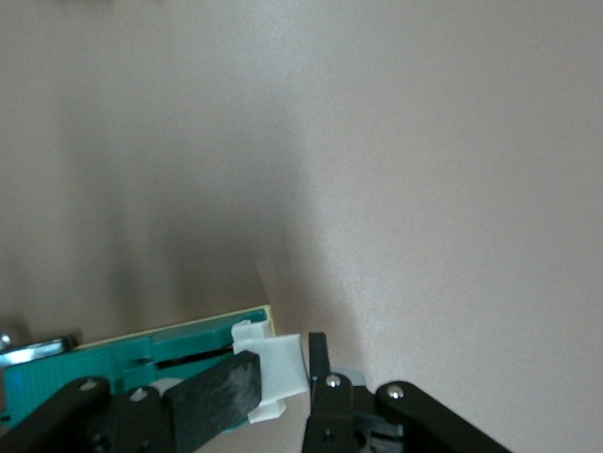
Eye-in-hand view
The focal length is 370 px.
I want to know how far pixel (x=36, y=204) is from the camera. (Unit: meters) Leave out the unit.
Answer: 0.198
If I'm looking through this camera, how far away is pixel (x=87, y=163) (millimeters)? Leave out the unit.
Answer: 202
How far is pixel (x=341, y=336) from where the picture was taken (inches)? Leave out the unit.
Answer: 7.7
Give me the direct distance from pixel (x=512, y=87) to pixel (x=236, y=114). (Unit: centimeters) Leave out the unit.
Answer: 16.6
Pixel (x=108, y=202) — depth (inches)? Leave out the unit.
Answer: 7.9
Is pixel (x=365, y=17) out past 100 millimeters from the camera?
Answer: Yes.
